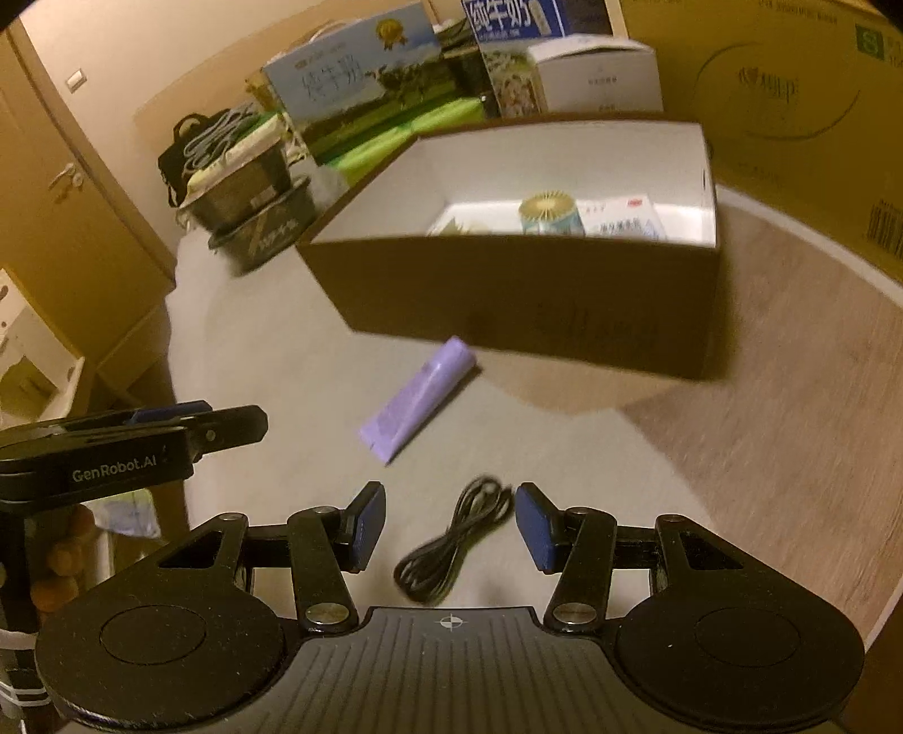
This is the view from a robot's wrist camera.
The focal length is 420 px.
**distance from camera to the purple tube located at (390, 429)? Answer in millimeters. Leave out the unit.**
327

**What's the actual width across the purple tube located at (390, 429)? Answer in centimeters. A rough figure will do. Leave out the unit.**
3

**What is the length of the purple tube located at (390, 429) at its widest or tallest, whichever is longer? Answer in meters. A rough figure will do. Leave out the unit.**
0.11

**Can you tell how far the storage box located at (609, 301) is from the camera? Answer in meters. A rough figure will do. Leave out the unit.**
0.25

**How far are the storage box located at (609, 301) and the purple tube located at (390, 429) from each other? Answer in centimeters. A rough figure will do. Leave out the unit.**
19

